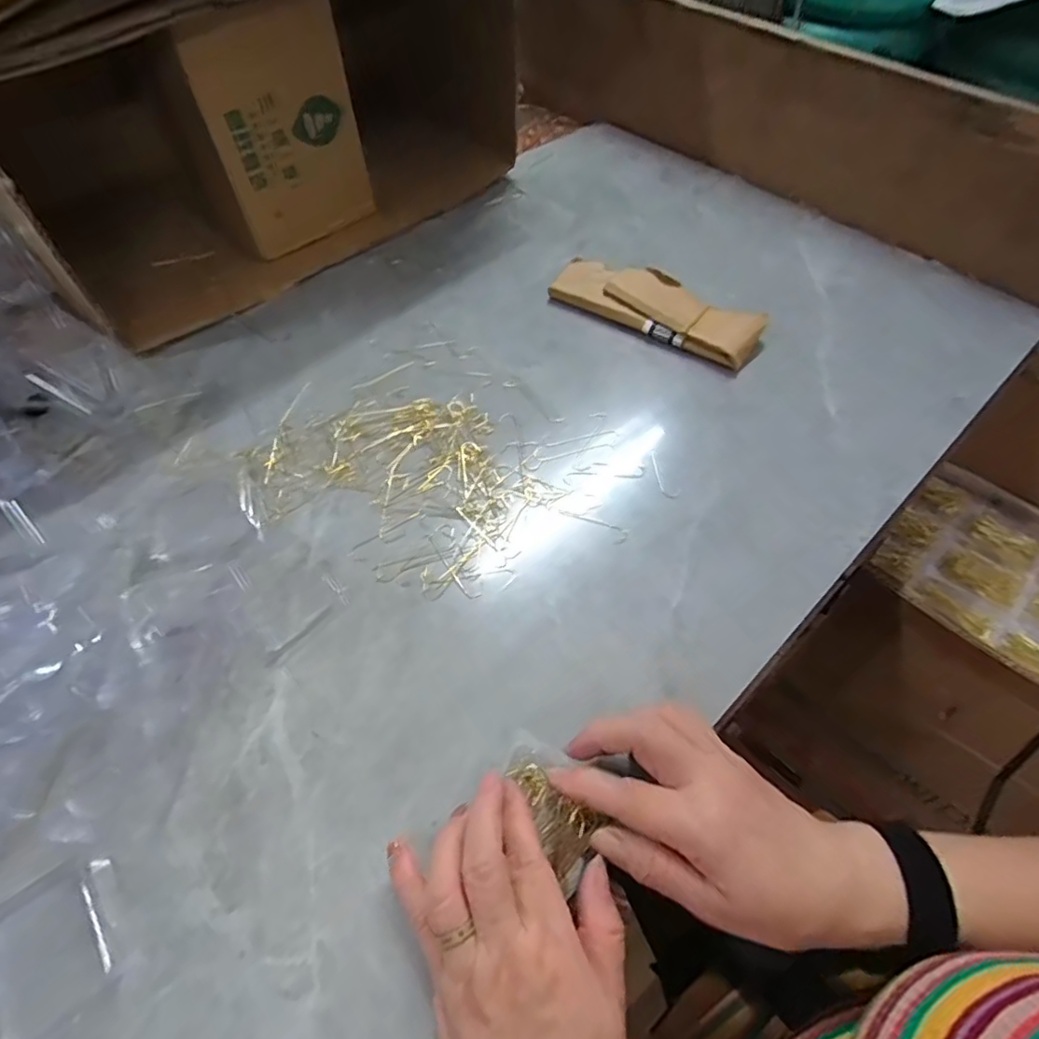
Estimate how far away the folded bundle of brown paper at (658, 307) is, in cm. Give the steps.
Endpoints: (564, 268), (760, 346)
Real size ≈ 19.8 cm
Size in the image = √((760 − 564)² + (346 − 268)²) = 211 px
Focal length ≈ 600 px
Depth = focal length × real size / size in the image = 600 × 19.8 / 211 = 56.3 cm
